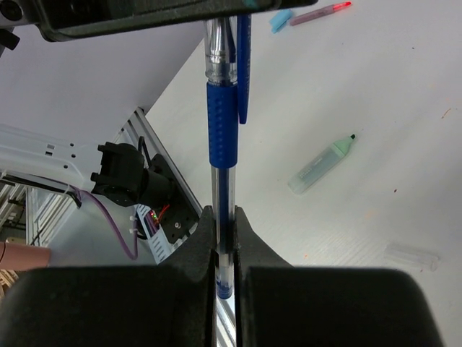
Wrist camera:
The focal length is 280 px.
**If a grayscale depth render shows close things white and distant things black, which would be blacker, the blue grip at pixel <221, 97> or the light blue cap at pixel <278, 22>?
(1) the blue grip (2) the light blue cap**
(2)

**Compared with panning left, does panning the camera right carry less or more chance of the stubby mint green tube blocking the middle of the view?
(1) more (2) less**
(1)

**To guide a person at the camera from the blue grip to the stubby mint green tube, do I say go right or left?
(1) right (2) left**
(1)

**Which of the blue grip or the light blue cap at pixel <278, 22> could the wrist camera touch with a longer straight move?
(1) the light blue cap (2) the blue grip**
(1)

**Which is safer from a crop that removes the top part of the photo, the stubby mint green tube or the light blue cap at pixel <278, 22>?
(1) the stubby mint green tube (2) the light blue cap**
(1)

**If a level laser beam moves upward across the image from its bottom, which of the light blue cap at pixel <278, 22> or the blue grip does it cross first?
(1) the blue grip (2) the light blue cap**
(1)

